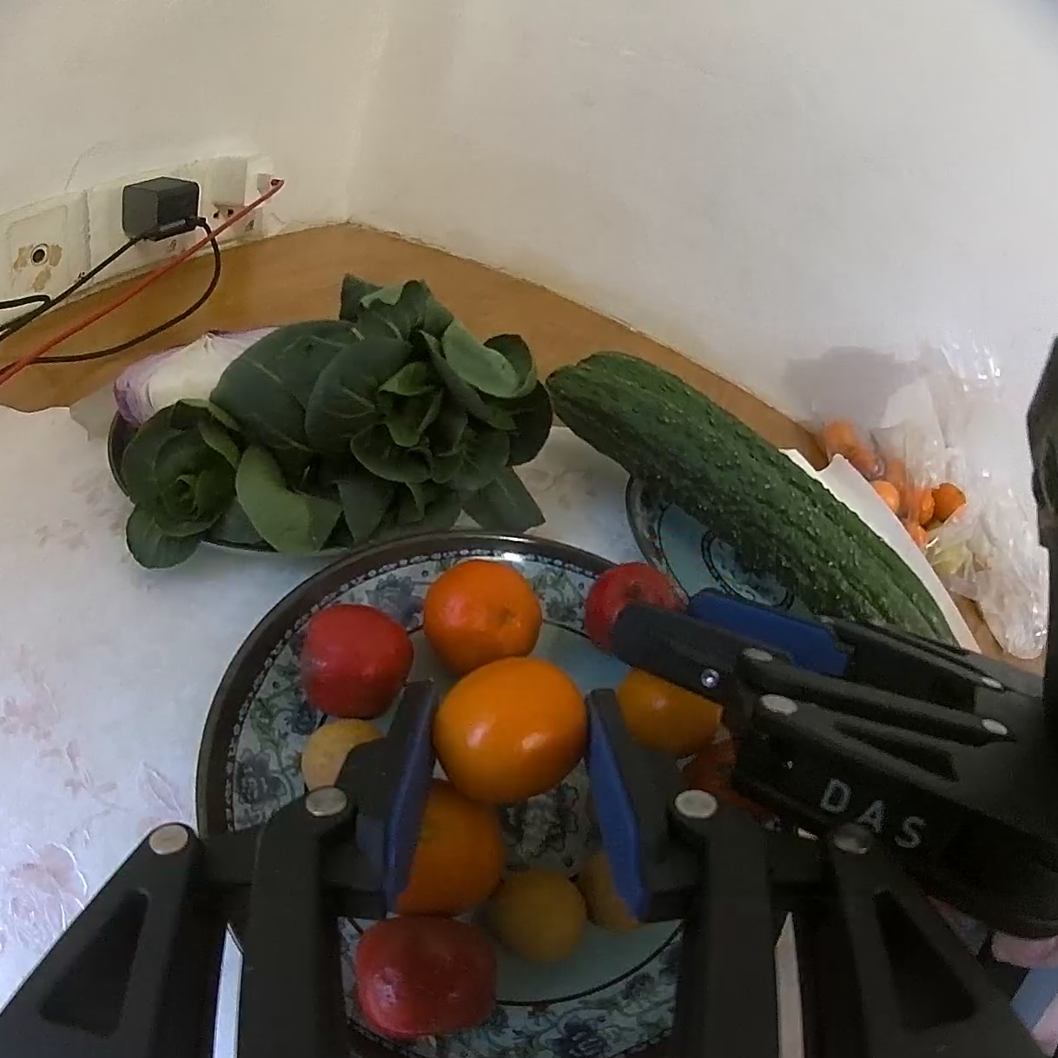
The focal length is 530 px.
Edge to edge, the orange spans 3.3 cm.
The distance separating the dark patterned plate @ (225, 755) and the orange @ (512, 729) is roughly 7.4 cm.
